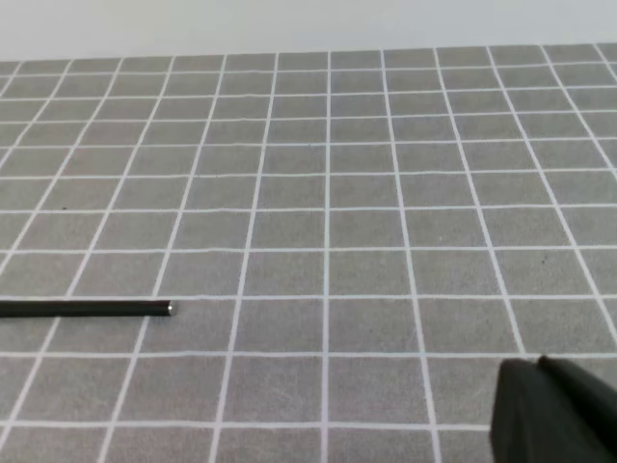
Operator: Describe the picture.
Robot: A grey surface with a grid of pale lines has a black stick lying at the left, with a dark shape at the lower right corner.
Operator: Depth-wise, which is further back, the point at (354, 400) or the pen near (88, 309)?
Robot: pen near (88, 309)
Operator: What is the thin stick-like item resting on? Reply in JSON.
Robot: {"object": "black stick", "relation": "on", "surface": "grey gridded surface"}
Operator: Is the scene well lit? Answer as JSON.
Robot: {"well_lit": true}
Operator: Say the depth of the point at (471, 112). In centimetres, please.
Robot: 47.9
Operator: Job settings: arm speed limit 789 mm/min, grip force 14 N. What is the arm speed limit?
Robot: 789 mm/min
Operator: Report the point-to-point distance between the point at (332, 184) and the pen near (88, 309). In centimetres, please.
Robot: 18.1
